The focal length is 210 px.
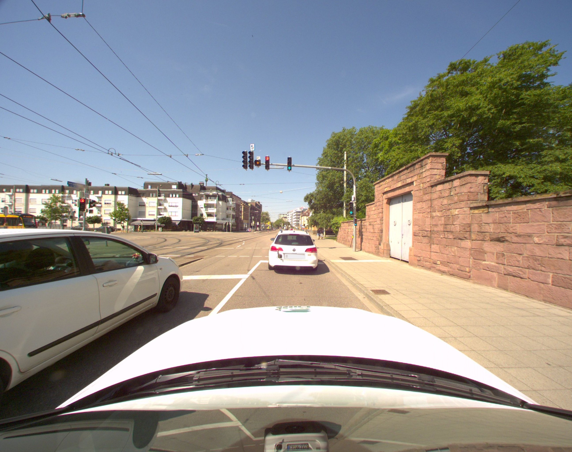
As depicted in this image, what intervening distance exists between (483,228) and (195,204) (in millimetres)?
74683

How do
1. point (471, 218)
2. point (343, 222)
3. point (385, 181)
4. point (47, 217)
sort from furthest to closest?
point (47, 217)
point (343, 222)
point (385, 181)
point (471, 218)

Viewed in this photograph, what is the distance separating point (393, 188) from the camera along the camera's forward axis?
386 inches

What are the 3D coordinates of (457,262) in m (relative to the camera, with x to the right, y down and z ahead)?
(4.62, 1.03, 5.92)

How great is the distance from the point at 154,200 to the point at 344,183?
2421 inches

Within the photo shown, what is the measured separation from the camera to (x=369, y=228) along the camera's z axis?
1274 cm

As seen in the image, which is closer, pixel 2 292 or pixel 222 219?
pixel 2 292

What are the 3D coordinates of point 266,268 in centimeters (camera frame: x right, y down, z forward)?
(-87, 159, 798)

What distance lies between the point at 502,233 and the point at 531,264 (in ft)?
2.61

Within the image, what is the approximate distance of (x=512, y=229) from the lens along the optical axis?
14.8 feet

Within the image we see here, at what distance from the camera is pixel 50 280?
6.99ft

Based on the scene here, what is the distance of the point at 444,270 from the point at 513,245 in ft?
7.10

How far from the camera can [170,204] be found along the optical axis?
64384 millimetres

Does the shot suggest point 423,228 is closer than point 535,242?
No

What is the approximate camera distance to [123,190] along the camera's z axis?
200ft

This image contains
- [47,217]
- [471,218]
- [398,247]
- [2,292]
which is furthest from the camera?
[47,217]

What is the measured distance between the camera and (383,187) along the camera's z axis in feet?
35.2

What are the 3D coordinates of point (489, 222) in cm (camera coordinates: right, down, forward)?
(469, -6, 503)

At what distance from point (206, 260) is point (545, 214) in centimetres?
1065

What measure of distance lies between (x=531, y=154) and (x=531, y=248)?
13379 millimetres

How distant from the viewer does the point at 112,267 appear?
2.76 metres

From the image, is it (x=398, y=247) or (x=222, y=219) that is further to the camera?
(x=222, y=219)

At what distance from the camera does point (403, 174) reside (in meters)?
8.85
